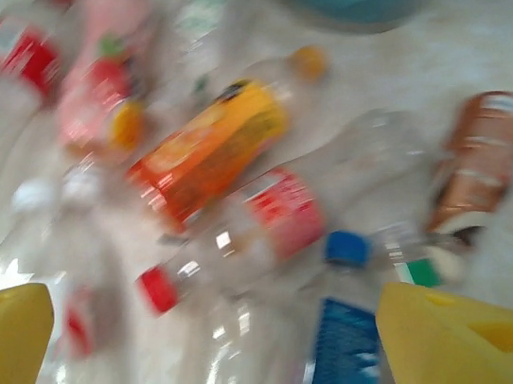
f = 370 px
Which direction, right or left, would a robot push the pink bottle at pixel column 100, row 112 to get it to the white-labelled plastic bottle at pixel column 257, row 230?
right

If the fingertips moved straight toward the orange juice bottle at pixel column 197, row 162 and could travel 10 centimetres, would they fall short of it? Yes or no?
Yes

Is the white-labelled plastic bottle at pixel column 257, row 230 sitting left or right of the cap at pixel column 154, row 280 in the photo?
right

